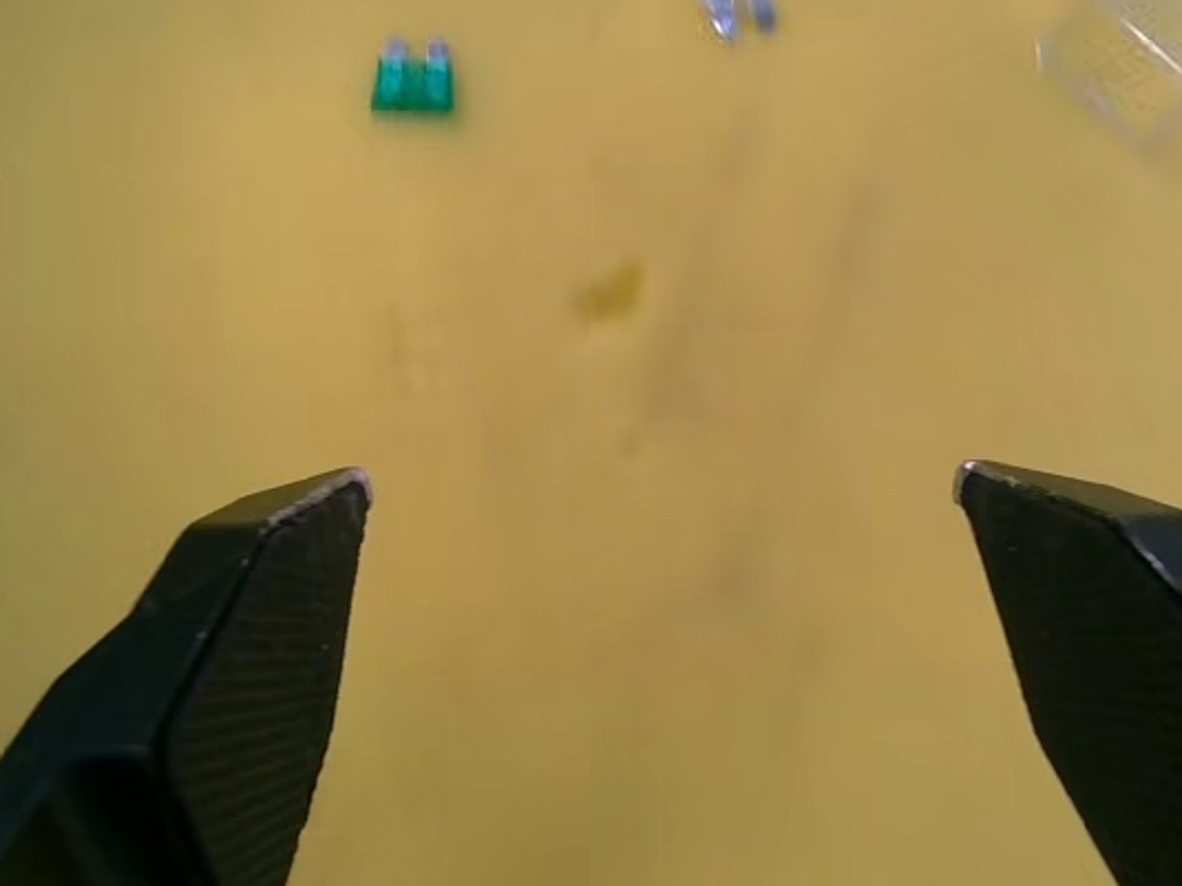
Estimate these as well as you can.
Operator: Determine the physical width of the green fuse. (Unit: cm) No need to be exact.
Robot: Roughly 2 cm
